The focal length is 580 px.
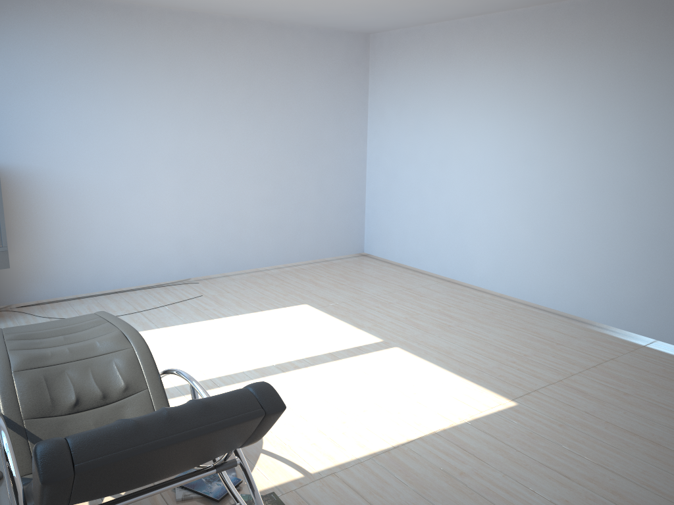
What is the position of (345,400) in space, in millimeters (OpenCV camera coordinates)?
(60, 995, 3914)

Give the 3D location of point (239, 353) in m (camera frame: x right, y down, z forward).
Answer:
(-0.78, 0.81, 4.68)

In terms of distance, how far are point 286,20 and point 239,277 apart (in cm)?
300

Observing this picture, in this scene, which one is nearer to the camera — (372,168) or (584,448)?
(584,448)

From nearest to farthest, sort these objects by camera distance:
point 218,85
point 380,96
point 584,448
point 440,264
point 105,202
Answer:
point 584,448 → point 105,202 → point 218,85 → point 440,264 → point 380,96

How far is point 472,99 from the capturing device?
632cm

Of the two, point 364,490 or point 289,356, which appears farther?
point 289,356

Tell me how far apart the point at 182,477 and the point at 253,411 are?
0.67 metres

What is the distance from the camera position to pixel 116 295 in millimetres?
6142

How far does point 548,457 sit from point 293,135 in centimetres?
496

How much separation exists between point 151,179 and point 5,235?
1570 millimetres

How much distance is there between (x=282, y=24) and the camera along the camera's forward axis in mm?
6788

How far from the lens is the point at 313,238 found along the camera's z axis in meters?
7.62

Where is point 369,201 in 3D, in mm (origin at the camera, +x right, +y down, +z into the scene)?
(444, -695, 7949)

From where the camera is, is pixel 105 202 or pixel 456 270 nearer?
pixel 105 202

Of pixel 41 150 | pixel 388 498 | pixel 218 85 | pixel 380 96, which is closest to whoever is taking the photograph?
pixel 388 498

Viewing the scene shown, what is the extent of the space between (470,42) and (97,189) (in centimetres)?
420

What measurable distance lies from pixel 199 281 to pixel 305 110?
245 centimetres

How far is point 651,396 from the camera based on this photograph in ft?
13.3

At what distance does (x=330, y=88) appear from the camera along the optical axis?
7343mm

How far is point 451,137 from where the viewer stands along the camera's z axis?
261 inches

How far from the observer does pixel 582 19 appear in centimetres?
521

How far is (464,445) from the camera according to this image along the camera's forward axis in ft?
11.1
